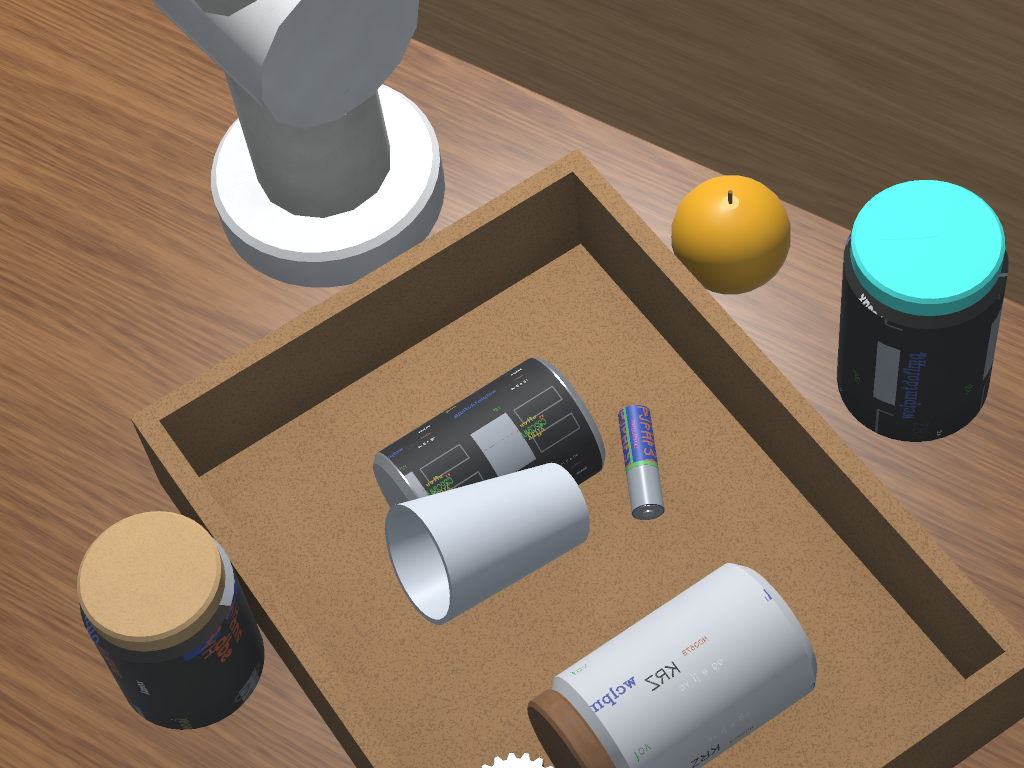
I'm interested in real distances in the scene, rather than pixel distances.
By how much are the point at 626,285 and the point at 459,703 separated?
0.901 ft

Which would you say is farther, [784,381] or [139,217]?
[139,217]

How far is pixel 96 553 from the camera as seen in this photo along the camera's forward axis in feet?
3.808

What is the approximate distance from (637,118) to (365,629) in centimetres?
68.1

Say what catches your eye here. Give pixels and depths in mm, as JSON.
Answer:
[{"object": "can", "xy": [495, 436], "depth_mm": 1217}, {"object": "battery", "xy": [641, 462], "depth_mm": 1263}]

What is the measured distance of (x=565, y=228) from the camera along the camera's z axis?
1.345m

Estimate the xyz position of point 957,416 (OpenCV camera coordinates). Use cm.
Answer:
(24.7, 1.8, 125.7)

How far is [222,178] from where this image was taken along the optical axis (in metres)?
1.378

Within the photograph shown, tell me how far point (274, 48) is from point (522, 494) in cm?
26.5

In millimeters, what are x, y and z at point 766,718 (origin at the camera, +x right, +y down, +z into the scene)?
(129, 170, 1155)

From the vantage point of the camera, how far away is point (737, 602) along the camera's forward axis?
1.146m

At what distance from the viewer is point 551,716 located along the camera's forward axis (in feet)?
3.699

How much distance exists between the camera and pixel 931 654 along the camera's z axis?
3.959ft

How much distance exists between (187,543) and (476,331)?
0.258m

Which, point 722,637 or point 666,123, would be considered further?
point 666,123

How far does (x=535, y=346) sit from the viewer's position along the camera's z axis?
1.332 m

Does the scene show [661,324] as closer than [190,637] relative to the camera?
No

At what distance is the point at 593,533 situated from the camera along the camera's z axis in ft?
4.144
